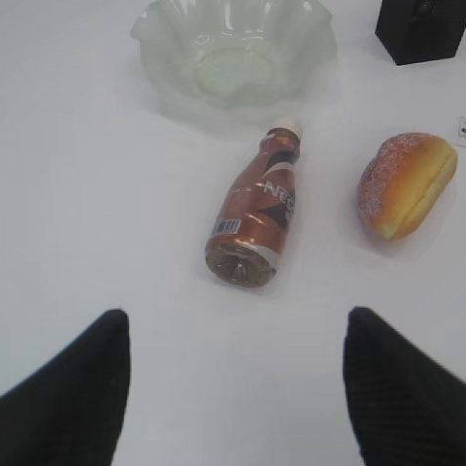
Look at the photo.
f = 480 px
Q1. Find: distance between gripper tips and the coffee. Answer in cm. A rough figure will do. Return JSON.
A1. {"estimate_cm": 23}

